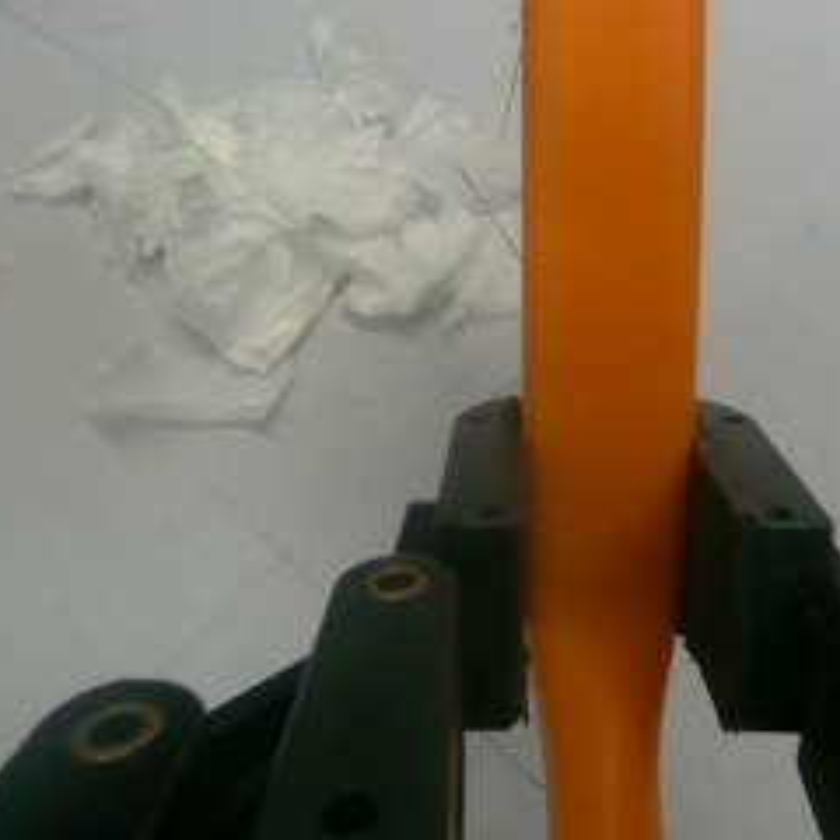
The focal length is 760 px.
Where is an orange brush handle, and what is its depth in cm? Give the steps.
Position in the image: (610, 96)
Opposite edges: (526, 419), (691, 420)
Apparent size = √((691 − 526)² + (420 − 419)²) = 165 px
True size ≈ 2.0 cm
Depth = focal length × true size / apparent size = 760 × 2.0 / 165 = 9.2 cm
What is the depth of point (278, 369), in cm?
21.8
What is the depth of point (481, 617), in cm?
7.8
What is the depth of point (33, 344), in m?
0.23
